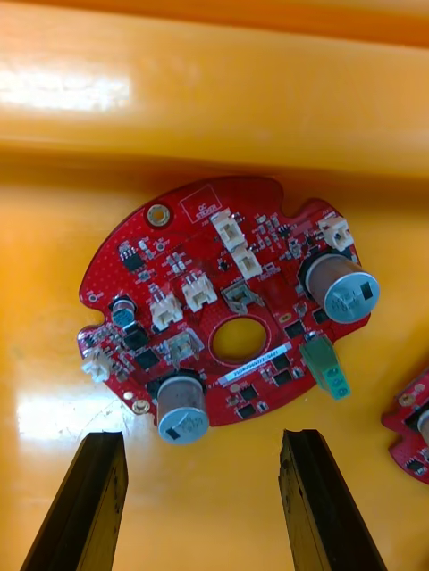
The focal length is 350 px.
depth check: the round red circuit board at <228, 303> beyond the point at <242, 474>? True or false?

False.

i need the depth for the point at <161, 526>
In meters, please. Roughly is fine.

0.15

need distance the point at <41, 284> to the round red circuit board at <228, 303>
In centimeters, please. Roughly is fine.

6

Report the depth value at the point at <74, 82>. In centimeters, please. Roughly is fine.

9

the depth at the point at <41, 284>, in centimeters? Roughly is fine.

11

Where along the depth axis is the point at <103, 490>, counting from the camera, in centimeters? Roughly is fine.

8

